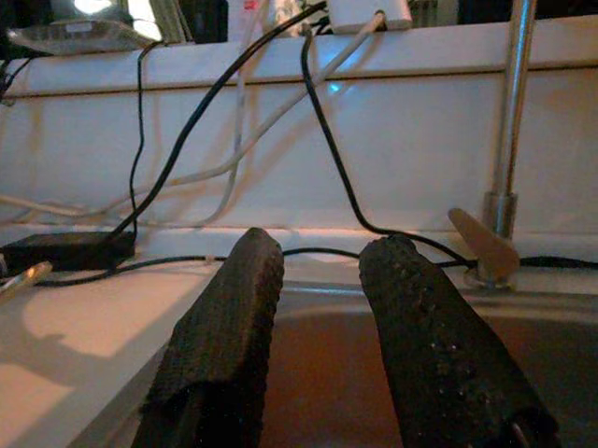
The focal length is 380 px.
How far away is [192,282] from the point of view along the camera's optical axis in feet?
1.288

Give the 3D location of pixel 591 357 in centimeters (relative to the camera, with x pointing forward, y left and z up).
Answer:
(32.3, -25.5, -11.7)

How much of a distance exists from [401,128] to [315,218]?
135mm

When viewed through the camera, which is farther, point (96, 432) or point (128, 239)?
point (128, 239)

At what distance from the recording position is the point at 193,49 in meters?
0.381

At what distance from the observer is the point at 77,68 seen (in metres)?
0.413

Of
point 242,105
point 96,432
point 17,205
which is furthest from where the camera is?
point 17,205

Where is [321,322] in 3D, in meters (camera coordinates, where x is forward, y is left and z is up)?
(0.345, -0.022, -0.093)

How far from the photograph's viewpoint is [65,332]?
0.300 metres

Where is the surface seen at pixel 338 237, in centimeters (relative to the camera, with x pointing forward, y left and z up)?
(42.7, -4.7, -1.8)

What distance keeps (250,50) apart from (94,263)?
0.294 m

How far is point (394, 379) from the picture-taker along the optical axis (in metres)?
0.072

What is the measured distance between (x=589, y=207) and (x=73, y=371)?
1.590 feet

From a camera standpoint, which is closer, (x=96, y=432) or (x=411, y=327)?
(x=411, y=327)

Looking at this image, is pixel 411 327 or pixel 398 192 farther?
pixel 398 192

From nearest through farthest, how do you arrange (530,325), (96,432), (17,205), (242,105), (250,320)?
(250,320) → (96,432) → (530,325) → (242,105) → (17,205)

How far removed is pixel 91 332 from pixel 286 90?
291 mm

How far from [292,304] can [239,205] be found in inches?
5.86

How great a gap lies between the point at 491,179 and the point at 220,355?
38.9 cm

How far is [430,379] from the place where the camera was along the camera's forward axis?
0.062 metres

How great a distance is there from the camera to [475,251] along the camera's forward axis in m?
0.330

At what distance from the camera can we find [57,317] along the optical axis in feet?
1.071

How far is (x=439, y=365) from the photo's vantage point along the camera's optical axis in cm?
6.2
